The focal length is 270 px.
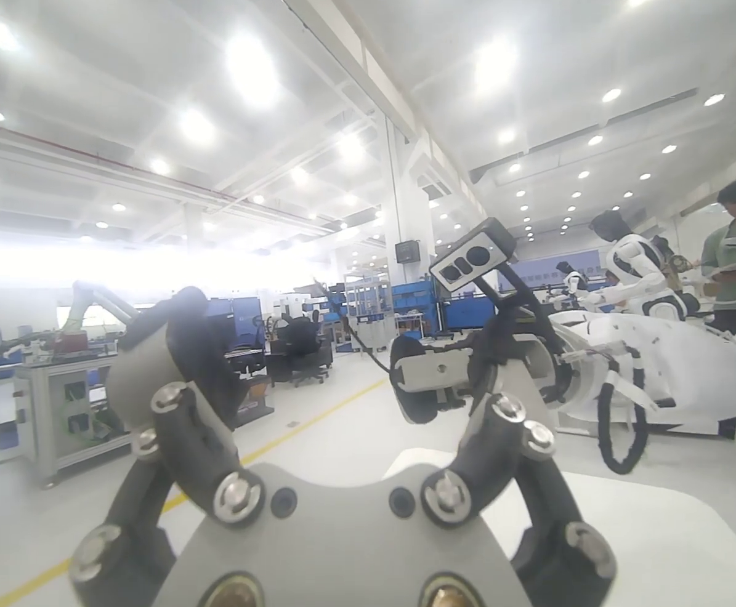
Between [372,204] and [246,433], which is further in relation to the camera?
[372,204]

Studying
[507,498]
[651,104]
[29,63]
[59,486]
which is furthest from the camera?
[651,104]

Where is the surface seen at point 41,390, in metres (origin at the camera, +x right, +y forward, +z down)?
(-2.559, 1.958, 0.681)

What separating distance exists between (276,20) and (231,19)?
98.6 centimetres

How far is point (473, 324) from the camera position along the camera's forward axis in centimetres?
733.7

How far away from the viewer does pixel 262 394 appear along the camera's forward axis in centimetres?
316.8

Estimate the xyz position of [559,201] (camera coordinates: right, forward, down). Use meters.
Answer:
(8.088, 12.436, -4.341)

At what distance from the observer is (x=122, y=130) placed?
25.309 ft

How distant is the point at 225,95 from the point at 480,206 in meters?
10.73

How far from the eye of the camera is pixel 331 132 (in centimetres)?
886.0

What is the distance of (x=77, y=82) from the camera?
6.40 metres

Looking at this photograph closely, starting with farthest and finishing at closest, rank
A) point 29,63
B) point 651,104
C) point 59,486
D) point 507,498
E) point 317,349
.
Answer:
point 651,104, point 29,63, point 317,349, point 59,486, point 507,498

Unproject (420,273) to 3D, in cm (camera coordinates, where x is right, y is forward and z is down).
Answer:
(145.8, 795.2, -84.4)

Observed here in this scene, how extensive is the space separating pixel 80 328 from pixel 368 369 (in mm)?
3847

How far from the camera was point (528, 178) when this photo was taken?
12.45m

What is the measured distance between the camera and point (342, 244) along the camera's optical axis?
1115.0 cm

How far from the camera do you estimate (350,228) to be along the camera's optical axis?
11431mm

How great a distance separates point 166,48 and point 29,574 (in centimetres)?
910.0

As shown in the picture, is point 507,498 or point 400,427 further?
point 400,427

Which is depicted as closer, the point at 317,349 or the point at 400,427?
the point at 400,427

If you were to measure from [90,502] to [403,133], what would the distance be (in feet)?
29.85

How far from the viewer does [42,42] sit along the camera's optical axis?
18.130ft

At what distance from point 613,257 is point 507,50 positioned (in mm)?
7312
